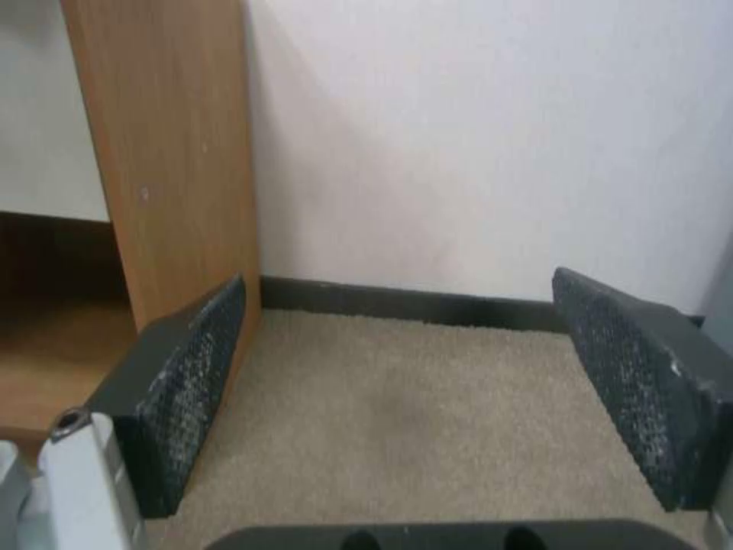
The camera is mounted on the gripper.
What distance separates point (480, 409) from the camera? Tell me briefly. That's 618 millimetres.
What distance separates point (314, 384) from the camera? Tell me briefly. That's 636 millimetres.
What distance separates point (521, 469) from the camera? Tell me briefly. That's 541 millimetres.
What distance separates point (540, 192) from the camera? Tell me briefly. That's 666 millimetres.
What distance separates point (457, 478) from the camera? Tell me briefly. That's 528 millimetres.
